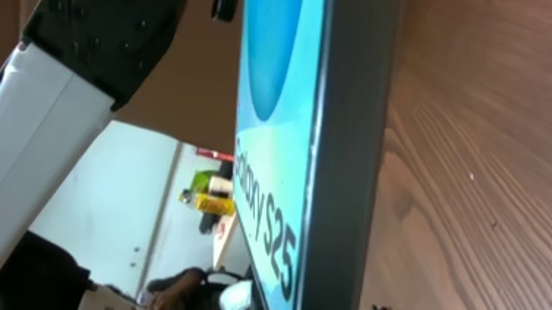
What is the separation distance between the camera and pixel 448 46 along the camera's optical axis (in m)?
0.615

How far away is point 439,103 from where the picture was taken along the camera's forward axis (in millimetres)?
597

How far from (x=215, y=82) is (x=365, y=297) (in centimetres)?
44.9

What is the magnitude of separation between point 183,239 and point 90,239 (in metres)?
0.602

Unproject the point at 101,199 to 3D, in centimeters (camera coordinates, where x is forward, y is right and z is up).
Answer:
(290.2, -107.8, -27.8)

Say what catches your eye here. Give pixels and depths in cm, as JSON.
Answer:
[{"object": "phone", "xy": [292, 136], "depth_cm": 6.1}]

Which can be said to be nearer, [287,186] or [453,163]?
[287,186]

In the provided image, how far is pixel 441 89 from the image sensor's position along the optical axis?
60.1cm

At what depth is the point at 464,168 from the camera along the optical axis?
0.512 metres

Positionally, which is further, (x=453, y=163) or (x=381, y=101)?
(x=453, y=163)

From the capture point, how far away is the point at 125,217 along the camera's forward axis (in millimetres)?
2959

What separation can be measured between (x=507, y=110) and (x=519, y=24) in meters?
0.094

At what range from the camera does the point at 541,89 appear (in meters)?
0.439

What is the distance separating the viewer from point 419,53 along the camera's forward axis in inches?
26.96

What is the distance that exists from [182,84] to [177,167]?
2.047 meters

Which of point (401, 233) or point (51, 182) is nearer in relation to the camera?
point (51, 182)

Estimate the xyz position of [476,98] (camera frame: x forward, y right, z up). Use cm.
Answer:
(52.7, 21.9, 6.1)

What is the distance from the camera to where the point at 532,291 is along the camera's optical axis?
0.383 metres
